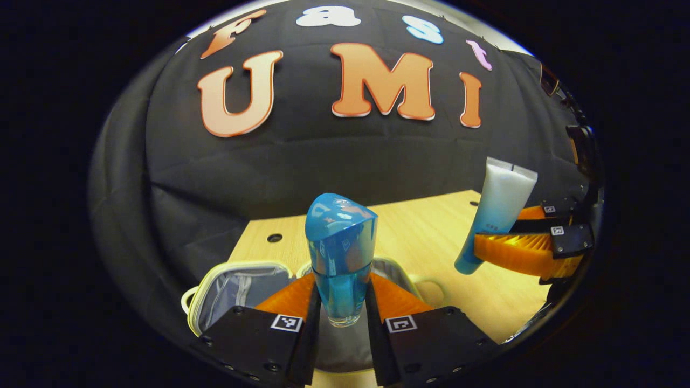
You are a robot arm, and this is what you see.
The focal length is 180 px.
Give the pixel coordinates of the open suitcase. (x=237, y=285)
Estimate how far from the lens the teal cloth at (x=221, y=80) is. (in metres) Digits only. Can't see any teal cloth.
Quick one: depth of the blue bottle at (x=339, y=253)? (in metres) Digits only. 0.086
